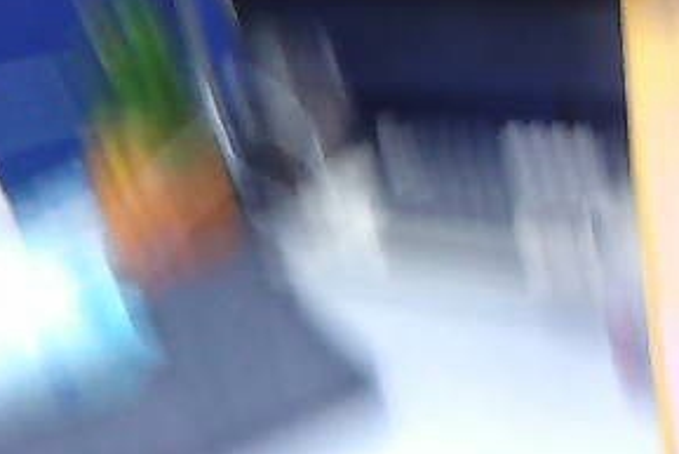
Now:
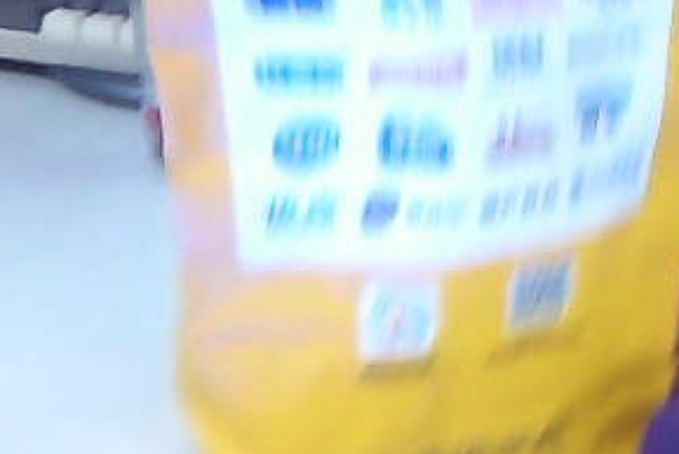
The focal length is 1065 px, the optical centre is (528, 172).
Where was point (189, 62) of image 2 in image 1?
out of view
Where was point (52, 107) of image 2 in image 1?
[526, 310]
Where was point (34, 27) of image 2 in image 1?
[509, 239]
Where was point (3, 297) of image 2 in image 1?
out of view
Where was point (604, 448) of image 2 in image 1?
out of view
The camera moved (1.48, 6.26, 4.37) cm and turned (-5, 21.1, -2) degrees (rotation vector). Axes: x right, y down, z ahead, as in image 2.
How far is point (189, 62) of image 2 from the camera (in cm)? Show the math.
Same point in image 1: out of view, so can't triangulate
Estimated depth ≈ 23.9 cm
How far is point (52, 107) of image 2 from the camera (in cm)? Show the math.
Same point in image 1: (526, 310)
Lens distortion: small
Without the rotation = (526, 310) rotated by (5, -21.1, 2) degrees = (113, 214)
Disparity in y = 214 - 107 = 107 px
Pixels from centre = 214 - 172 = 42 px
Depth = (focal length × move down - pixels from centre × move ahead) / disparity = (1065 × 6.26 - 42 × 4.37) / 107 = (6666.9 - 183.54) / 107 = 6483.36 / 107 = 60.6 cm
